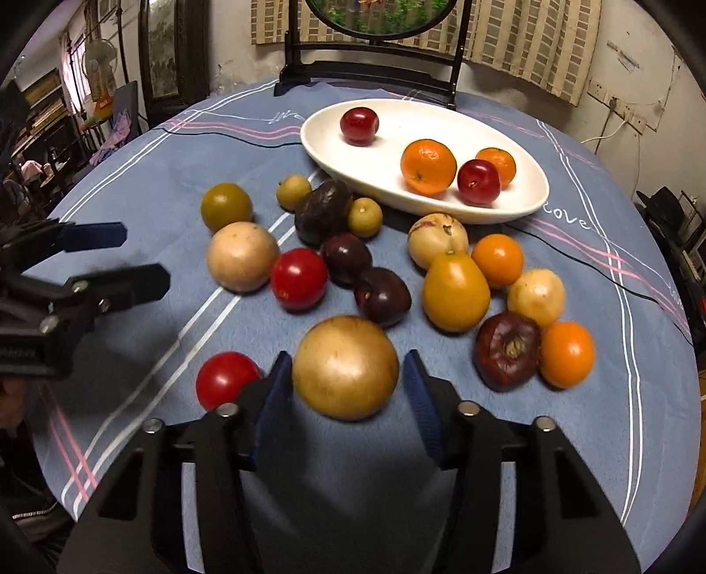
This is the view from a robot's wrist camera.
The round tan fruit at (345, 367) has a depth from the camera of 9.8 centimeters.
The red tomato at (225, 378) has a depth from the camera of 9.9 centimeters.
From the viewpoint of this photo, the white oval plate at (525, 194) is 21.2 centimeters away.
